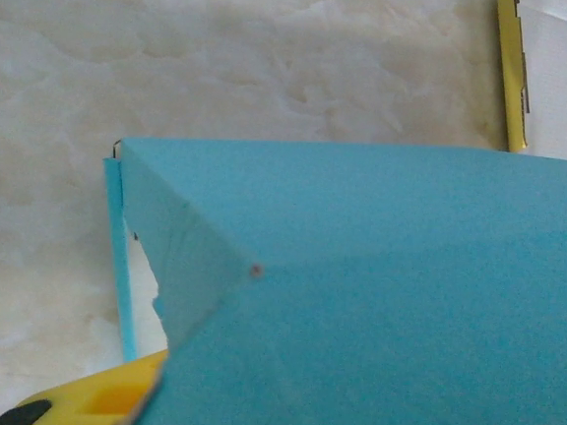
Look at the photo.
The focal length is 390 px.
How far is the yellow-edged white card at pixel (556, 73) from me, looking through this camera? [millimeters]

336 millimeters or so.

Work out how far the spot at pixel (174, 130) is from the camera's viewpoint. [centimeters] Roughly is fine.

The camera is 18 centimeters from the spot at pixel (174, 130).

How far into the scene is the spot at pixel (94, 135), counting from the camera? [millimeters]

165 millimeters, roughly.

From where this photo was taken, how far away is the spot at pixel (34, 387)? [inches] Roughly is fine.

Maybe 6 inches.

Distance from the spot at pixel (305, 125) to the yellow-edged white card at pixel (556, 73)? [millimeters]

approx 262 millimeters

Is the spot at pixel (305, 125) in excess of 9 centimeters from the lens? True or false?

True.

